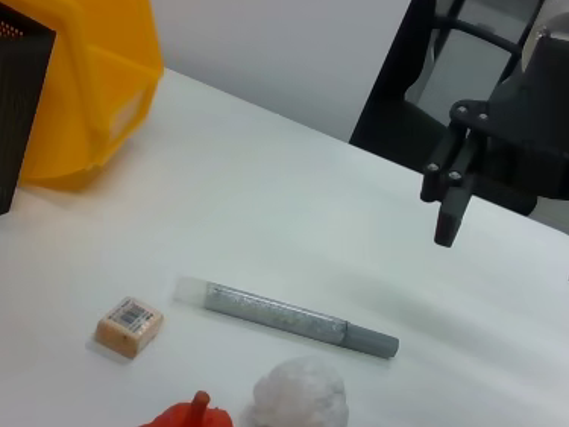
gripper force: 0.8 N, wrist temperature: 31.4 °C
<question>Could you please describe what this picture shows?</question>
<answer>A white surface holds a grey tube-shaped stick with a clear end, a small tan block with a printed code, a fluffy white object and a red object with a brown stem-like tip, with a yellow bin at the upper left and a black gripper at the upper right.</answer>
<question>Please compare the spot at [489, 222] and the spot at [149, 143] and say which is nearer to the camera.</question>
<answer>the spot at [149, 143]</answer>
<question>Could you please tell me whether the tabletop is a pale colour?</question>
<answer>Yes, it is.</answer>
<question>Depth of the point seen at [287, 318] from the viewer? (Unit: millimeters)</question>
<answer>approximately 508 mm</answer>
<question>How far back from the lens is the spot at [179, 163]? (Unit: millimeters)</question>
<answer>approximately 673 mm</answer>
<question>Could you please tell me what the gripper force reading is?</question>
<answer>The gripper force reading is 0.8 N.</answer>
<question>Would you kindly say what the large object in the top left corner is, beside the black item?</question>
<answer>A yellow plastic bin</answer>
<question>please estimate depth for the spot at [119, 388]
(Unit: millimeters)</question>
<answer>approximately 414 mm</answer>
